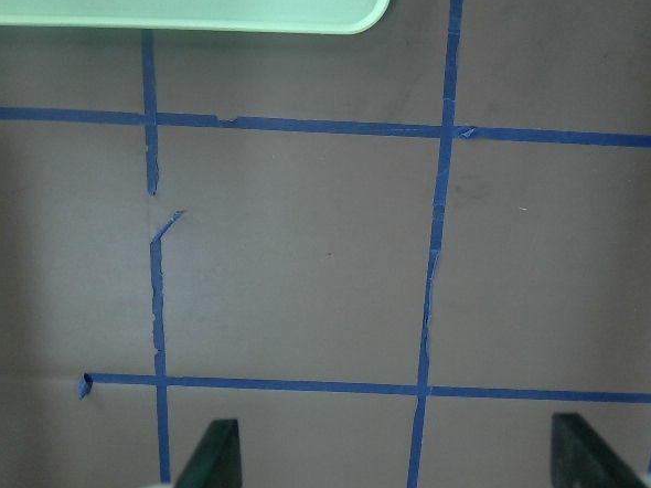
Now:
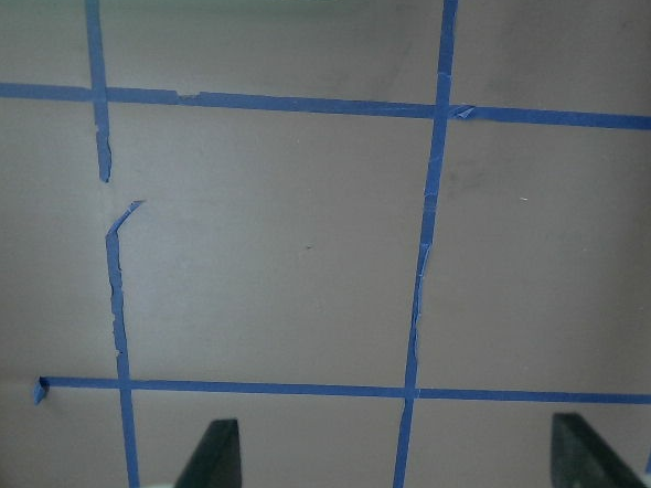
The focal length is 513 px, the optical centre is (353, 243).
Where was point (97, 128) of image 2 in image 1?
[147, 148]
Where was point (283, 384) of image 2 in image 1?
[305, 382]
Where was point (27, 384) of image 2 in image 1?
[72, 380]
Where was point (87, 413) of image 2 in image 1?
[126, 408]
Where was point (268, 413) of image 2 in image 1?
[291, 409]
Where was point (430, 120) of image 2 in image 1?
[437, 140]
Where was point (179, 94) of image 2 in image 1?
[219, 118]
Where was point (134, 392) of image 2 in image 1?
[169, 388]
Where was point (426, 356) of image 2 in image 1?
[437, 355]
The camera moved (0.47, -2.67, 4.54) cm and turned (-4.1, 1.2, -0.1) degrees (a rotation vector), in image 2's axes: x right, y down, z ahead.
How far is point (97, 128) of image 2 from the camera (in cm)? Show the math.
Same point in image 1: (147, 148)
Lens distortion: small
Corrected for the turn = (147, 148) rotated by (4.1, -1.2, 0.1) degrees = (131, 108)
Disparity in x = 131 - 97 = 34 px
Pixels from centre = 131 - 353 = -222 px
Depth = (focal length × move right - pixels from centre × move ahead) / disparity = (513 × 0.47 - (-222) × 4.54) / 34 = (241.11 - (-1007.88)) / 34 = 1248.99 / 34 = 36.7 cm
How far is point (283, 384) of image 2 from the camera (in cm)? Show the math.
Same point in image 1: (305, 382)
Lens distortion: small
Corrected for the turn = (305, 382) rotated by (4.1, -1.2, 0.1) degrees = (295, 343)
Disparity in y = 343 - 384 = -41 px
Pixels from centre = 343 - 243 = 100 px
Depth = (focal length × move down - pixels from centre × move ahead) / disparity = (513 × (-2.67) - 100 × 4.54) / (-41) = (-1369.71 - 454) / (-41) = -1823.71 / (-41) = 44.5 cm
